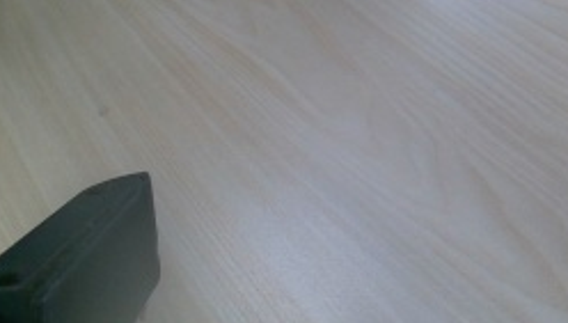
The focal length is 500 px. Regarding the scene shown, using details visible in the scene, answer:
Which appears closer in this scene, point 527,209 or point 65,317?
point 65,317

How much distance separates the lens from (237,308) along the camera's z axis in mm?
189

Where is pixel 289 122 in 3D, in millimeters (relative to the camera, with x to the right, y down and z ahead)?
(3, -18, 235)

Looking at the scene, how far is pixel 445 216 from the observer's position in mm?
197

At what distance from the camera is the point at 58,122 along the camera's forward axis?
25.4cm

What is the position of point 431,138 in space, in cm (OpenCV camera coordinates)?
(6.7, -1.0, 21.9)

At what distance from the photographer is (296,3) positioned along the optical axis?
0.283 metres

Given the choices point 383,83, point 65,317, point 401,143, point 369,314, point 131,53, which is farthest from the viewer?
point 131,53

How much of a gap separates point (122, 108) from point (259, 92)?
2.69 inches

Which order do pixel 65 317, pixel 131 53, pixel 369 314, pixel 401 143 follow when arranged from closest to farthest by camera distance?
pixel 65 317 < pixel 369 314 < pixel 401 143 < pixel 131 53

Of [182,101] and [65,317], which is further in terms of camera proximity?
[182,101]

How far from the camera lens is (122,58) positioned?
27.5 cm

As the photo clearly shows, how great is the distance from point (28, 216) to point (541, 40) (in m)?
0.257

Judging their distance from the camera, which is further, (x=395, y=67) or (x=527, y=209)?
(x=395, y=67)

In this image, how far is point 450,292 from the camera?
7.09 inches

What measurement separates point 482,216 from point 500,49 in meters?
0.098

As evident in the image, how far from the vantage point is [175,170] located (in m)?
0.229

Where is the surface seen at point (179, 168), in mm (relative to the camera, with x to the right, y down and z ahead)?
(-46, 3, 229)

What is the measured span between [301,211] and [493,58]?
4.96 inches

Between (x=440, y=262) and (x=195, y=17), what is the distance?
0.626 feet

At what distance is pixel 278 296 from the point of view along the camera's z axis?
18.9 cm

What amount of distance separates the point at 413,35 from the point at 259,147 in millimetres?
103

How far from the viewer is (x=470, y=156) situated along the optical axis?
0.211 metres
